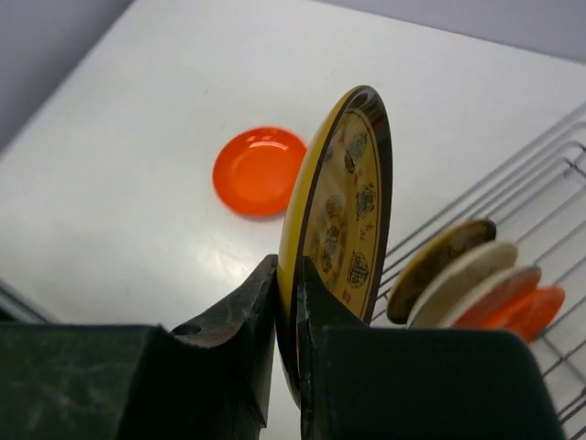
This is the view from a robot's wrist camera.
pixel column 480, row 187 distance from viewpoint: 477 millimetres
pixel column 537, row 131 range from camera: 491 millimetres
lens-to-pixel column 69, row 191 distance: 606 millimetres
